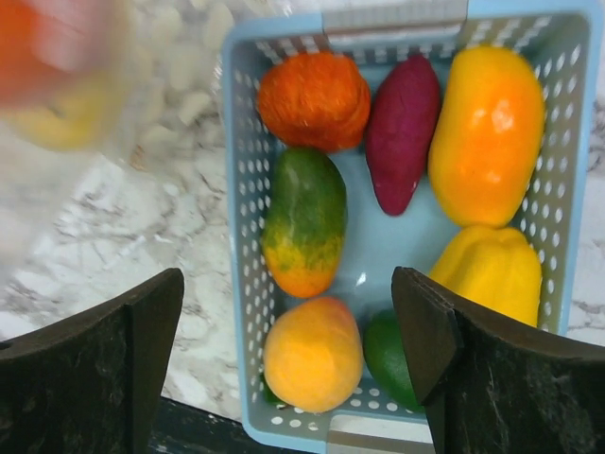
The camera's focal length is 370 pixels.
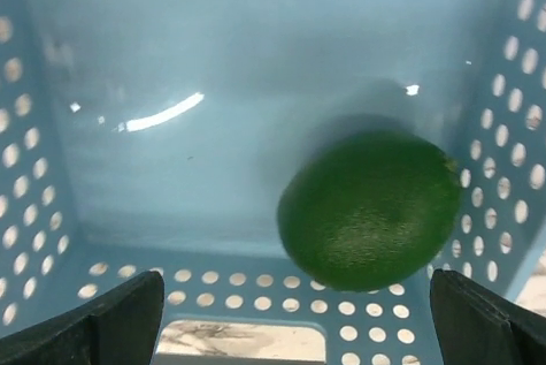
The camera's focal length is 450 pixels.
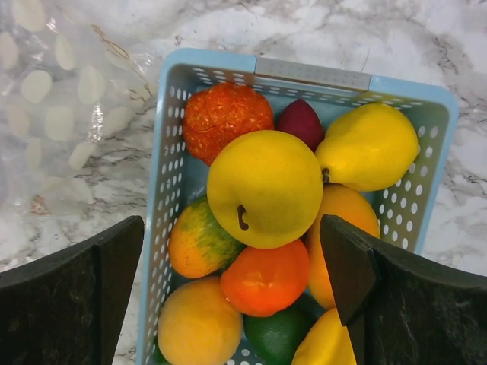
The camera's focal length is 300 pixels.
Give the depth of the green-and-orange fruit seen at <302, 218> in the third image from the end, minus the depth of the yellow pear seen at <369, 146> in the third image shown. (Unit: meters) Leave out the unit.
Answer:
0.050
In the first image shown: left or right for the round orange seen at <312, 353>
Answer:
right
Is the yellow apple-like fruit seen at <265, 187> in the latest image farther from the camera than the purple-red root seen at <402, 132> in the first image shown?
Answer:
no
